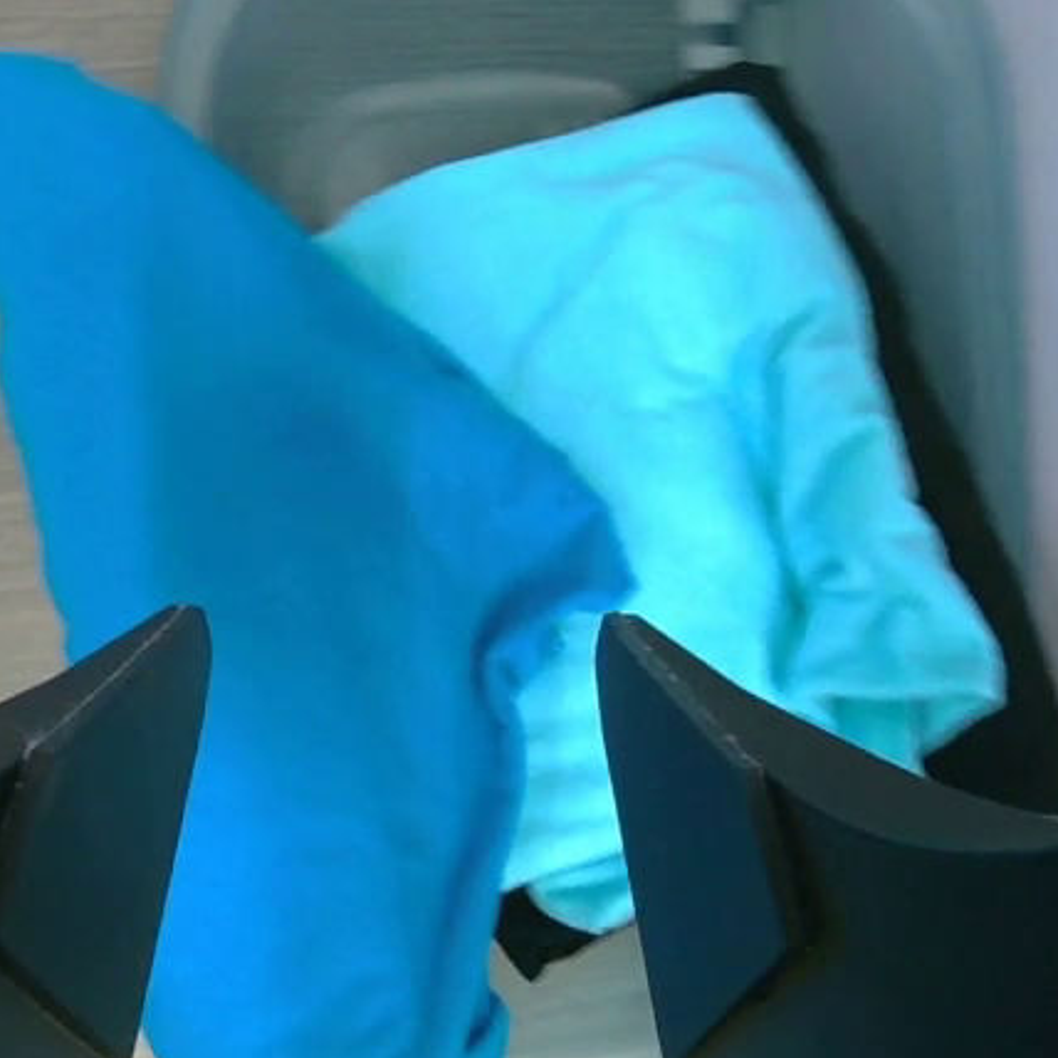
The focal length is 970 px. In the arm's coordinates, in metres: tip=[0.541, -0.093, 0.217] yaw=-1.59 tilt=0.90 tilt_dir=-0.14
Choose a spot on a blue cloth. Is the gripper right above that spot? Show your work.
Blue cloth: at (248, 443)
Where the gripper would land: (340, 587)
Gap right in the image ≈ -0.024 m
Gap up in the image ≈ 0.036 m
Image right, in the arm's axes = (cos(yaw), sin(yaw)) = (cos(-1.59), sin(-1.59)) = (-0.019, -1.000)
Image up, in the arm's axes = (-sin(yaw), cos(yaw)) = (1.000, -0.019)
Move = gap right * image right + gap up * image up = -0.024 * (-0.019, -1.000) + 0.036 * (1.000, -0.019) = (0.036, 0.023) m
Goal = tip + move = (0.541, -0.093) + (0.036, 0.023) = (0.577, -0.070) m
Length of the move = sqrt(0.036^2 + 0.023^2) = 0.043 m
Lined up (within 0.02 m)? 0.043 >= 0.02, so no
